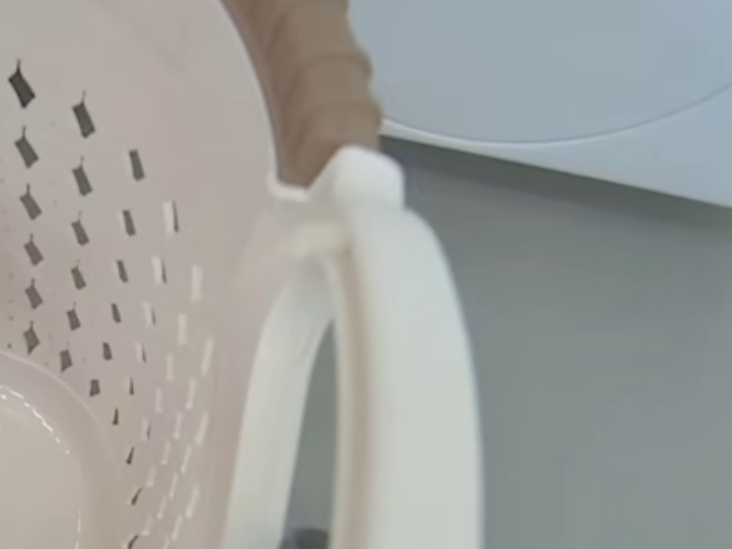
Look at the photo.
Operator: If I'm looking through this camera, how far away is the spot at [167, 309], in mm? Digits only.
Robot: 156
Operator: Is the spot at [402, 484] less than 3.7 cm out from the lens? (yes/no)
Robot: No
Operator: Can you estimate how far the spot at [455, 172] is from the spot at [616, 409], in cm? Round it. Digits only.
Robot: 9
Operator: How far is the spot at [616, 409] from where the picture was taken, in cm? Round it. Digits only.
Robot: 28
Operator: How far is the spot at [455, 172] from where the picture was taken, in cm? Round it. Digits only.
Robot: 31
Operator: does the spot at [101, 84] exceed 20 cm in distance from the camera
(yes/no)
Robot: No
